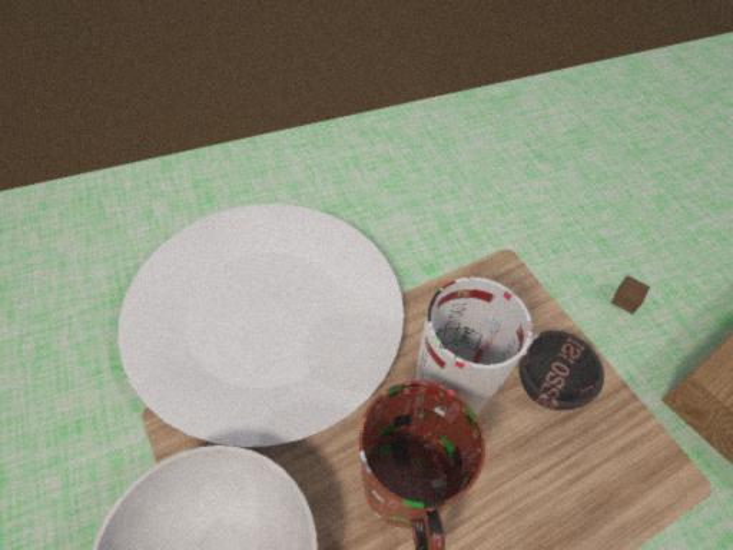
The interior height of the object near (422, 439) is 0.09 m.
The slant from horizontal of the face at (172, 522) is 38 deg.
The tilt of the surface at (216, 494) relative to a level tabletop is 41 deg.
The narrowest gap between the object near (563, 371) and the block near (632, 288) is 0.07 m.
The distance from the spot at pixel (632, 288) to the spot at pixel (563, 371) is 0.10 m.
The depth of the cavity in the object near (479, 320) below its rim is 0.10 m.
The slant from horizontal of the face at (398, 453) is 0 deg.
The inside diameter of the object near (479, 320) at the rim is 0.06 m.
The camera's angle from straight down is 35 deg.
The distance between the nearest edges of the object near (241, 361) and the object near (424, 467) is 0.03 m.
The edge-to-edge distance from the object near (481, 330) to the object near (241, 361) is 0.02 m.
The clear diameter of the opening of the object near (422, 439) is 0.07 m.
